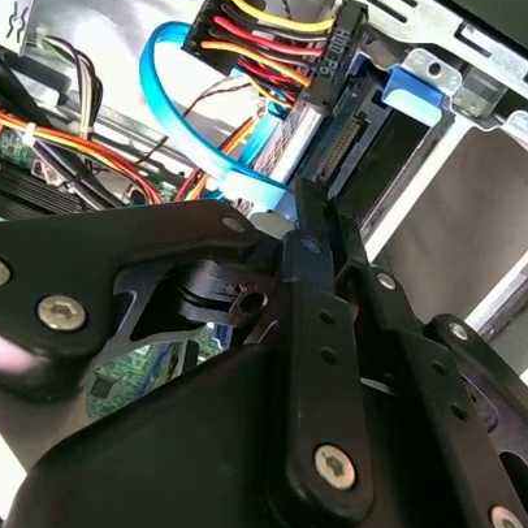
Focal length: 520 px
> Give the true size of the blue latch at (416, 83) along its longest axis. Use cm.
1.7 cm
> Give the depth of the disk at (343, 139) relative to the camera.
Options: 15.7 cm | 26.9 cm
15.7 cm
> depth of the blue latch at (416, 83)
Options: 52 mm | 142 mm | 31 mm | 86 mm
142 mm
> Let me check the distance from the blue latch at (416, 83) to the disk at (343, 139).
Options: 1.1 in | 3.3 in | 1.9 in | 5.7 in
1.1 in
